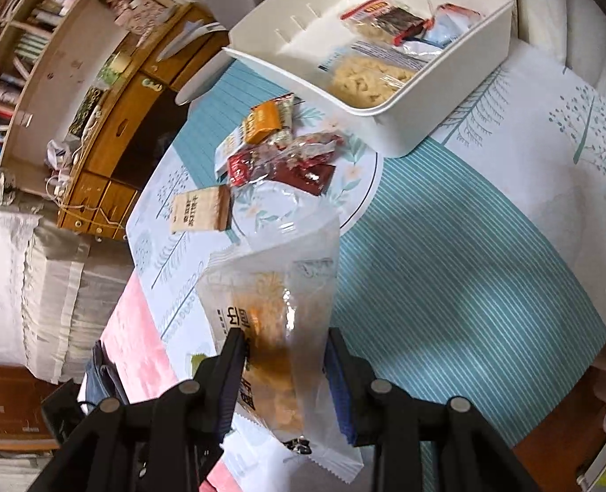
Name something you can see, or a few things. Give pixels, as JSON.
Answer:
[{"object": "white bin", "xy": [376, 21]}, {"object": "bookshelf", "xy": [17, 61]}]

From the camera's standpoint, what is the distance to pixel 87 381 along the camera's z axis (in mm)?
718

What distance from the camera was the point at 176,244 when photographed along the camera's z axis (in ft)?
1.285

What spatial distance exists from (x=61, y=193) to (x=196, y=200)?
1.252 metres

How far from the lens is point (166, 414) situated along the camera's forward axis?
0.188 ft

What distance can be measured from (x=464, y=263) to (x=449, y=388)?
103mm

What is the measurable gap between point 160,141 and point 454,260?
1763mm

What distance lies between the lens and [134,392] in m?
0.633

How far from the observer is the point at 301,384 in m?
0.102

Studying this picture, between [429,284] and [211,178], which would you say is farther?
[211,178]

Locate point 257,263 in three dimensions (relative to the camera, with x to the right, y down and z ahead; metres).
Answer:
(-0.022, 0.008, 0.129)

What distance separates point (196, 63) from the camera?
892 millimetres

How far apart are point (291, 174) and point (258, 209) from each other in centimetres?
6.4

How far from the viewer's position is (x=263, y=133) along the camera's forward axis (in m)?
0.293

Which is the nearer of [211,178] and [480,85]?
[480,85]

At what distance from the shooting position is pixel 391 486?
0.126 feet

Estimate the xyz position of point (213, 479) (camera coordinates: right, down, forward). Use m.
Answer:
(-0.194, 0.528, 0.418)

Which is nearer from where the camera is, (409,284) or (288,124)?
(409,284)
